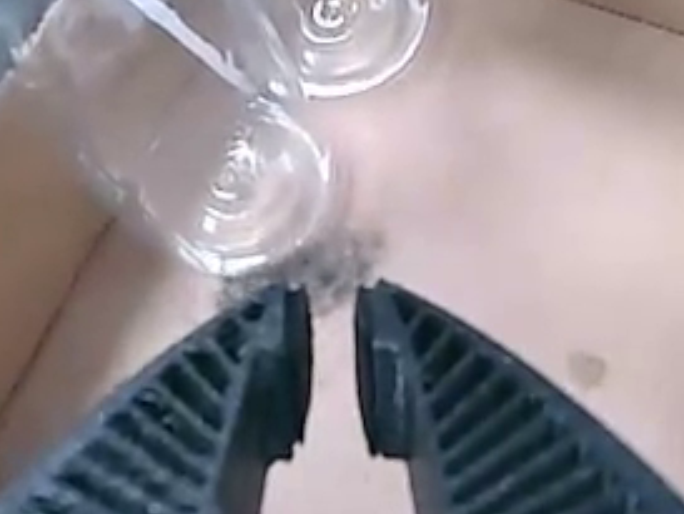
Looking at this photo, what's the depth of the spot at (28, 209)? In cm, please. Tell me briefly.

Somewhere near 20.6cm.

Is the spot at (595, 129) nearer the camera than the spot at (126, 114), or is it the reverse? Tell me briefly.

The spot at (126, 114) is in front.

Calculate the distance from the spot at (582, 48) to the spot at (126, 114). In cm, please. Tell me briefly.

The distance is about 9.7cm.

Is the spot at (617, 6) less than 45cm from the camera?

Yes.

